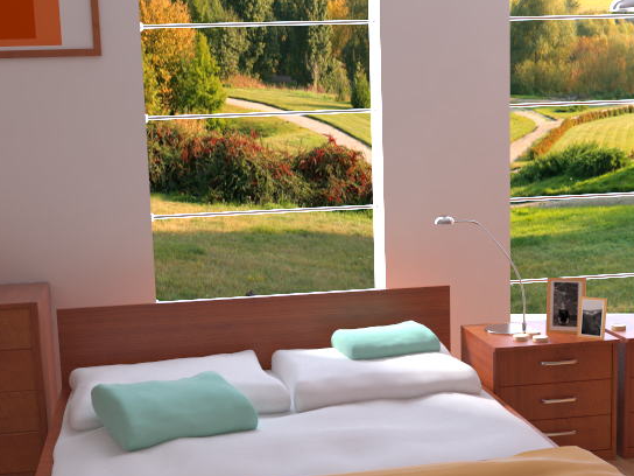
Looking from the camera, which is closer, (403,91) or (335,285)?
(403,91)

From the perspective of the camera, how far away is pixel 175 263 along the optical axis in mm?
5973

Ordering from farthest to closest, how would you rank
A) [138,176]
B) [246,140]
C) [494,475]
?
[246,140]
[138,176]
[494,475]

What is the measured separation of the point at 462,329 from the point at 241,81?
8.81 ft

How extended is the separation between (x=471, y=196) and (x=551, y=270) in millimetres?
2238

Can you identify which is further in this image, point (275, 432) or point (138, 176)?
point (138, 176)

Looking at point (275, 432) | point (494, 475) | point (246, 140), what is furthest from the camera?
point (246, 140)

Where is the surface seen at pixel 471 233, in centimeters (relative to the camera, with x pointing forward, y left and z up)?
(409, -61, 2)

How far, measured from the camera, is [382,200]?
402 centimetres

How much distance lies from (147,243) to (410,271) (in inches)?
40.5

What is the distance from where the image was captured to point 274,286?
6.12m

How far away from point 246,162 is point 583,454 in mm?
3690

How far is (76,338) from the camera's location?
3.63 metres

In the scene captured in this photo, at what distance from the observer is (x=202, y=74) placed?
589 centimetres

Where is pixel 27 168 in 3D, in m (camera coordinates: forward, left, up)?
(3.78, 1.06, 0.25)

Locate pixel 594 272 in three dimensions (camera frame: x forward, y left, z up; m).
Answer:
(6.11, -1.64, -0.20)

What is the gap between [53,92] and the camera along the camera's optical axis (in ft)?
12.4

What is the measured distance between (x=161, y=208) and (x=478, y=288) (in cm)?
239

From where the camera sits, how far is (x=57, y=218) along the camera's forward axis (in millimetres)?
3820

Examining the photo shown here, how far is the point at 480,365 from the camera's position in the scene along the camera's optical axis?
3.55 meters

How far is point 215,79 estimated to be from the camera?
5.91 metres

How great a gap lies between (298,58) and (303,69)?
0.21 feet

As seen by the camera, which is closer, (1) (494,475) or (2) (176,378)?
(1) (494,475)
